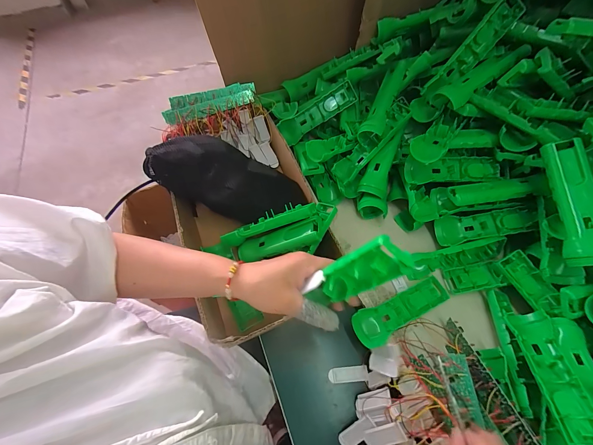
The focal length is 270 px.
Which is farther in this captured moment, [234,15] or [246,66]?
[246,66]

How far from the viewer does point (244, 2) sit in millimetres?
475

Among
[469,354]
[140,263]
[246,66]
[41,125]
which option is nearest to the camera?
[140,263]

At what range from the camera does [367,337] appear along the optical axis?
382 millimetres

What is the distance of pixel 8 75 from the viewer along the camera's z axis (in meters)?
1.072

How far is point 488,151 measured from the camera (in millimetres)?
441

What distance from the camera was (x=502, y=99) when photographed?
41.6 centimetres

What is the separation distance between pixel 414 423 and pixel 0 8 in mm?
1683

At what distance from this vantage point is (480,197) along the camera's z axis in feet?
1.326

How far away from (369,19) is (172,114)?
15.40 inches

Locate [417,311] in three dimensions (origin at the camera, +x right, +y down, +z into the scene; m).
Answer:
(0.180, 0.133, 0.408)

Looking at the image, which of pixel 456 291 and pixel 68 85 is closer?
pixel 456 291

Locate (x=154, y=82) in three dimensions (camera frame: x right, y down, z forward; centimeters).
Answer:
(-68.7, -67.7, 132.3)

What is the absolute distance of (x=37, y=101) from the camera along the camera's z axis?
3.750ft

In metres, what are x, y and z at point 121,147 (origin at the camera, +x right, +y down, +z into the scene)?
(-0.828, -0.352, 1.293)

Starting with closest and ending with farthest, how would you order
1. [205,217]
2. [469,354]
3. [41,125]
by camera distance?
[469,354], [205,217], [41,125]

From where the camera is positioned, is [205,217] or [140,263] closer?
[140,263]

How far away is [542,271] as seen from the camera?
0.371 meters

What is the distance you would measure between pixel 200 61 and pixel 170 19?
215mm

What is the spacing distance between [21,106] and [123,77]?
423 mm

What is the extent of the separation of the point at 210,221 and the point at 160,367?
0.999 ft

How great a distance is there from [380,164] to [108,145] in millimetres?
1328

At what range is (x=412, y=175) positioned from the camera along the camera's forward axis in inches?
17.76
